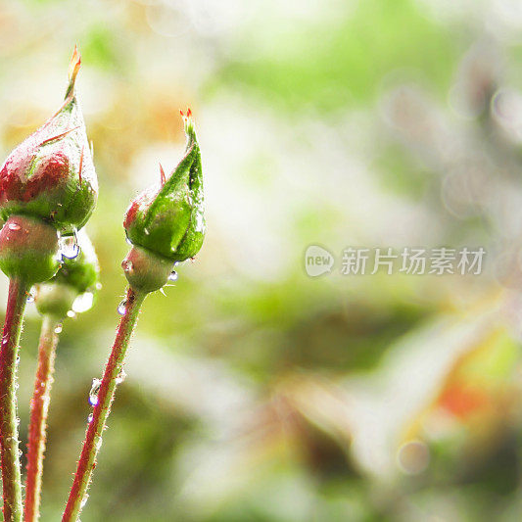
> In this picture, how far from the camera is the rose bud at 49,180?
0.152 m
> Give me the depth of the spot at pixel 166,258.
0.158 m
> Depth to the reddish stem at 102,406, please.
0.156 m
